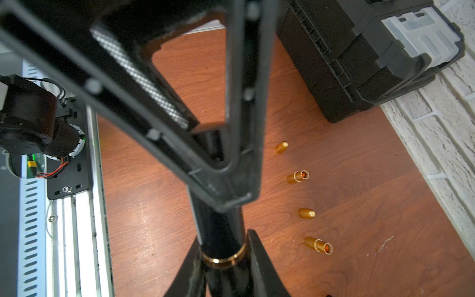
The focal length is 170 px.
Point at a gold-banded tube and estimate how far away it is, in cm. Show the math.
Pixel: (297, 176)
Endpoints: (286, 179), (309, 174)
Size in the image = √((309 − 286)² + (179 − 174)²) = 24 px
Real size ≈ 4.9 cm
Depth = focal length × real size ÷ size in the image = 170 × 4.9 ÷ 24 = 34.7 cm
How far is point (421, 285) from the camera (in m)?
0.335
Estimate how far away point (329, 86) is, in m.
0.377
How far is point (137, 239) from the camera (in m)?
0.309
